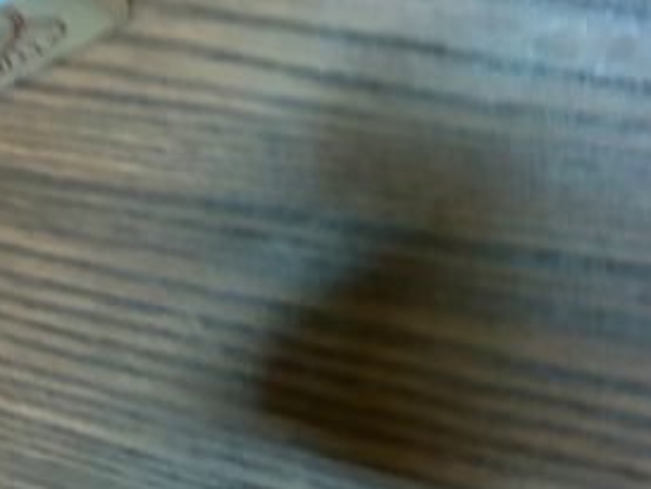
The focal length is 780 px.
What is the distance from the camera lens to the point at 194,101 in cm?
11.9

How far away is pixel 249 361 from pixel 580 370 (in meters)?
0.047

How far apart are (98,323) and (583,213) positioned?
2.89 inches

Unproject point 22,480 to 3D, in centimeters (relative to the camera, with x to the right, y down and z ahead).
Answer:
(-5.2, 4.1, 12.6)

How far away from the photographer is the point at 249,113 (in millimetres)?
118

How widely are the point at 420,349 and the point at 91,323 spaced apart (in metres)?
0.052

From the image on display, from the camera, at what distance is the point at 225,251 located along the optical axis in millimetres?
120

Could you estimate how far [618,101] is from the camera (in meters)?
0.113

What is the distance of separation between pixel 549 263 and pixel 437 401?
2.5cm

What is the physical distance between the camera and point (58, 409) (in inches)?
4.90

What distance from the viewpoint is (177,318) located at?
121mm

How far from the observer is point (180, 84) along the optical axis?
11.9cm

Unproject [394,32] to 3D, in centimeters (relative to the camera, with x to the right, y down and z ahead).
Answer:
(0.9, -3.0, 11.5)

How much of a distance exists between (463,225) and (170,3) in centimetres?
5.5

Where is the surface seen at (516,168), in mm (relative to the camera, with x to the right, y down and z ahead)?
(25, -10, 115)

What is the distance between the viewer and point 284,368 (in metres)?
0.120

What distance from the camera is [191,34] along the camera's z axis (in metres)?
0.118

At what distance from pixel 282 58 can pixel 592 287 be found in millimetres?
54
